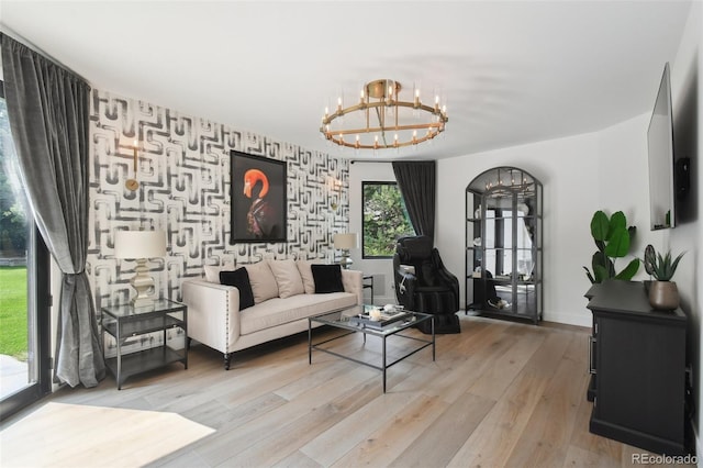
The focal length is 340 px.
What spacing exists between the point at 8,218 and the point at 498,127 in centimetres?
443

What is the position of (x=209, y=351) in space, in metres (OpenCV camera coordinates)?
(-1.43, 1.18, 3.43)

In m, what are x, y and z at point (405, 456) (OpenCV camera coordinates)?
(0.29, 1.17, 1.79)

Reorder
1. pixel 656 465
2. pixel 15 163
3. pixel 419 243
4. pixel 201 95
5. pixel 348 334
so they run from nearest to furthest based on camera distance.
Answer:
pixel 656 465 → pixel 15 163 → pixel 201 95 → pixel 348 334 → pixel 419 243

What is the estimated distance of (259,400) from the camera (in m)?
2.40

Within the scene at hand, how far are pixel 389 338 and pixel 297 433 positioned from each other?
75.1 inches

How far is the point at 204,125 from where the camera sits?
3.64 metres

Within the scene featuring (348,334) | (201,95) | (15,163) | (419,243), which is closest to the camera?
(15,163)

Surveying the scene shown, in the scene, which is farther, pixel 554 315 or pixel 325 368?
pixel 554 315

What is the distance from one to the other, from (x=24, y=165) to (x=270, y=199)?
2.36 m

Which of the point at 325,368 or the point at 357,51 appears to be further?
the point at 325,368

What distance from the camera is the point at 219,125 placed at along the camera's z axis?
149 inches

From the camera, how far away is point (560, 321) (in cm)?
443

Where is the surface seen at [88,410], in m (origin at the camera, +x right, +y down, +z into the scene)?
(-1.76, 1.18, 2.27)

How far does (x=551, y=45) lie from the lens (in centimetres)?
220

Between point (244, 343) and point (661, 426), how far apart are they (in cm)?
287

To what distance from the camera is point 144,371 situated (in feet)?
8.89

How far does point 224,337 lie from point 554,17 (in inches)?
128

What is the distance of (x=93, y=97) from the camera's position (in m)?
2.84

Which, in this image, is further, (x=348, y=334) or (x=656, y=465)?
(x=348, y=334)

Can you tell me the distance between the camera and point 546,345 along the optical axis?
354 centimetres

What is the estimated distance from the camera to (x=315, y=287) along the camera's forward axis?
4137mm

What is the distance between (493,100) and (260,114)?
227 centimetres
